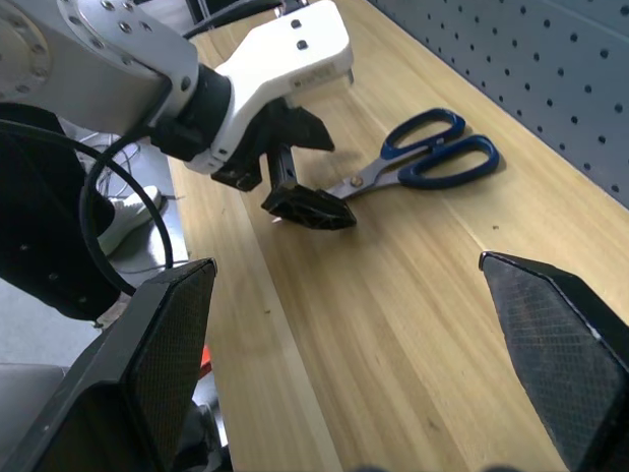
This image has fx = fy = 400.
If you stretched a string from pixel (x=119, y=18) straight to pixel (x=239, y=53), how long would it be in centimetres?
6.5
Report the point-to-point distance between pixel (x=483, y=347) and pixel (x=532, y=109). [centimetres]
19.9
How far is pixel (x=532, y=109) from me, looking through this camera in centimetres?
31.9
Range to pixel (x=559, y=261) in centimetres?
25.6
